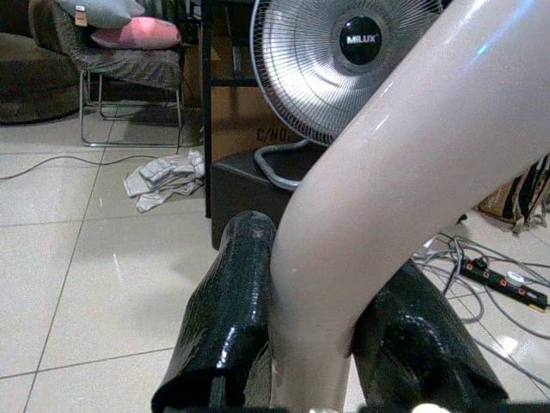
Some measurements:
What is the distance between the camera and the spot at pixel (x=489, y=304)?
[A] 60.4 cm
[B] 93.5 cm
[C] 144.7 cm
B
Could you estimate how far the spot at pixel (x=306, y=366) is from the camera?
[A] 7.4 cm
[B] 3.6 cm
A
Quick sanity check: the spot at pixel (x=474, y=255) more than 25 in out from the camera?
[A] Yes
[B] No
A
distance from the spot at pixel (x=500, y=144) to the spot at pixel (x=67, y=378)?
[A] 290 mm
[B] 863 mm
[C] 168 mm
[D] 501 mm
B
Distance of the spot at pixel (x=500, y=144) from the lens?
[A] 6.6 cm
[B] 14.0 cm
A
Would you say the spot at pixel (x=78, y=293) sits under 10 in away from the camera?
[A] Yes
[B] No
B
